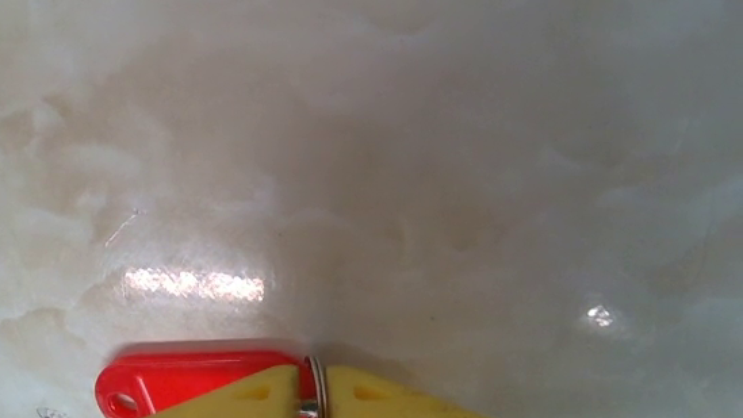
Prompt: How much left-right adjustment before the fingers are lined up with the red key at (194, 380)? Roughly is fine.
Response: Just about 1 in to the left.

